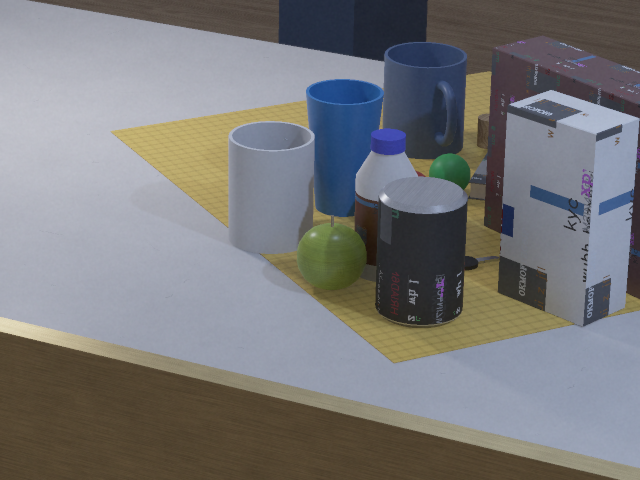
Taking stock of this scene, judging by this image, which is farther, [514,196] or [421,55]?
[421,55]

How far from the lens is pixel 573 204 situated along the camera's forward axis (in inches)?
76.15

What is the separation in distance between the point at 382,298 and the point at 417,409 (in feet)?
0.537

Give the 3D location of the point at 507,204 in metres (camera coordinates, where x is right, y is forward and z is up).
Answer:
(0.159, 1.988, 0.030)

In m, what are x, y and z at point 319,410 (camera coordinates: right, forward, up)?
(0.000, 1.520, -0.111)

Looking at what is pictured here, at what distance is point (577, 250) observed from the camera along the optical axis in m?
1.945

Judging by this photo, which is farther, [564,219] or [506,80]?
[506,80]

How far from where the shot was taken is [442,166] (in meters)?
2.210

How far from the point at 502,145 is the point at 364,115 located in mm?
129

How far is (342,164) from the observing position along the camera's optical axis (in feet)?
7.058

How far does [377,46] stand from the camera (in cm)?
477.1

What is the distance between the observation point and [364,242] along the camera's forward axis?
2.034 meters

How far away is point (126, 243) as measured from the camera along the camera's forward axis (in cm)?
211.2

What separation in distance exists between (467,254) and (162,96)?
0.507 metres

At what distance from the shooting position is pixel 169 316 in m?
1.971

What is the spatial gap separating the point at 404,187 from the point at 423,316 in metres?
0.108

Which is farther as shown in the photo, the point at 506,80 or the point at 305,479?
the point at 506,80

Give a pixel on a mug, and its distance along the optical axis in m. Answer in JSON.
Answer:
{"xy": [270, 186], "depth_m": 2.069}
